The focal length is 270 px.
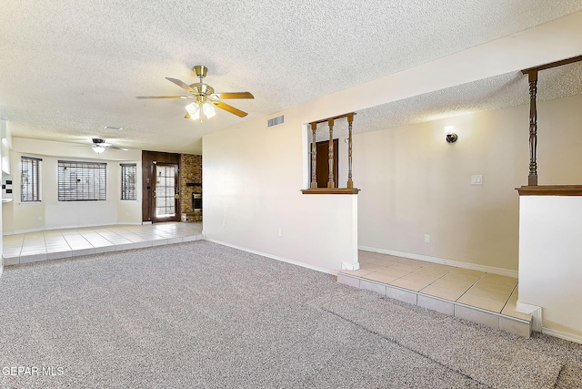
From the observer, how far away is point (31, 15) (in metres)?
2.04

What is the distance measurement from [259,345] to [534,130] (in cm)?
286

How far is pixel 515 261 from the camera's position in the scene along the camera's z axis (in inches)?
130

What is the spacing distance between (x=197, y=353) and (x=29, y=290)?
272cm

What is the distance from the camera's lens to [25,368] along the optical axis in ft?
5.80

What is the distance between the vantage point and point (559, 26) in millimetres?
2150

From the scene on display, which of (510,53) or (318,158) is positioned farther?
(318,158)

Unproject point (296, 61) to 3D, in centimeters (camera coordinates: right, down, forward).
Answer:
(6, -138, 284)

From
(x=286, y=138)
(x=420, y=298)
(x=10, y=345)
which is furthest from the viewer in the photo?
(x=286, y=138)

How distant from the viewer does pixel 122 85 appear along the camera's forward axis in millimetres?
3395

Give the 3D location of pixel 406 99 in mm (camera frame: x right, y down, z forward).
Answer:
(1313, -1071, 3090)

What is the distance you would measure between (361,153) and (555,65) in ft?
9.53

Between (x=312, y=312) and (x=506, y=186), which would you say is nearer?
(x=312, y=312)

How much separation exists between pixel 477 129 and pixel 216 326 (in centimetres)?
392

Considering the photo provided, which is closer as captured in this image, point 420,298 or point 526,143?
point 420,298

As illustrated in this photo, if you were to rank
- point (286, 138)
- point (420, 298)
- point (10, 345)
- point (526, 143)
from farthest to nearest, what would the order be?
point (286, 138)
point (526, 143)
point (420, 298)
point (10, 345)

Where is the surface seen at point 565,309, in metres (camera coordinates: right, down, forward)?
(2.16, 0.90, 2.15)

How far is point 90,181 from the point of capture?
8.19 meters

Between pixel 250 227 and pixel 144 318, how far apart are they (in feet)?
9.31

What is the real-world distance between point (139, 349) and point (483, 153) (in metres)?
4.31

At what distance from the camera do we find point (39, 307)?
107 inches

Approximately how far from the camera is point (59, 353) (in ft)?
6.31

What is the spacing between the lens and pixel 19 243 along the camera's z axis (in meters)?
5.39
